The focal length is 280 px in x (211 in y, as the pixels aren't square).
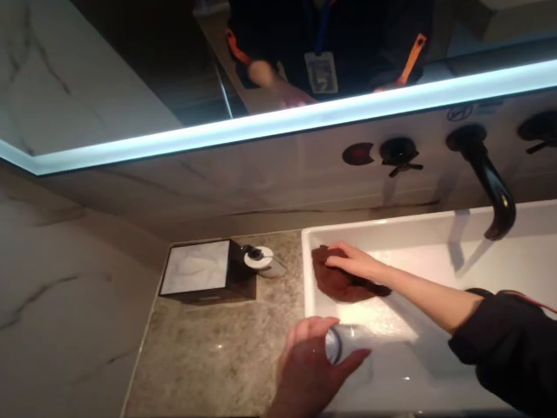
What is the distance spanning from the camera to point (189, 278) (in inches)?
22.24

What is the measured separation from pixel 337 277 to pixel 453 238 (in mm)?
259

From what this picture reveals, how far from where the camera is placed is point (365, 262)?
0.415 metres

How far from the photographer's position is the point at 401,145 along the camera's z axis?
43.3 cm

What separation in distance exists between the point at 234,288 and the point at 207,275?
0.144m

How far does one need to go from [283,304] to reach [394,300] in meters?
0.244

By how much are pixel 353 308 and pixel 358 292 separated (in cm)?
4.9

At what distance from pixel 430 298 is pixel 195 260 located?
453 millimetres

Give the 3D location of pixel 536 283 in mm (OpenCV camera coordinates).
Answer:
(490, 187, 449)

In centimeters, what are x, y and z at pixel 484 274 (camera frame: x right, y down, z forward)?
(40.9, 17.1, 48.7)

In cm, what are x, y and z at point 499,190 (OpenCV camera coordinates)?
(28.5, -3.2, 33.0)

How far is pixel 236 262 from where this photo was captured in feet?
2.230

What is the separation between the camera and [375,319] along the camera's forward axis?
18.69 inches

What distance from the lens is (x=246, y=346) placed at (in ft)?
1.843

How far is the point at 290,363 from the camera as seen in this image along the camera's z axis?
286 mm

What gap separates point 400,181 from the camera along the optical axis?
536mm

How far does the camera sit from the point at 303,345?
0.298 m
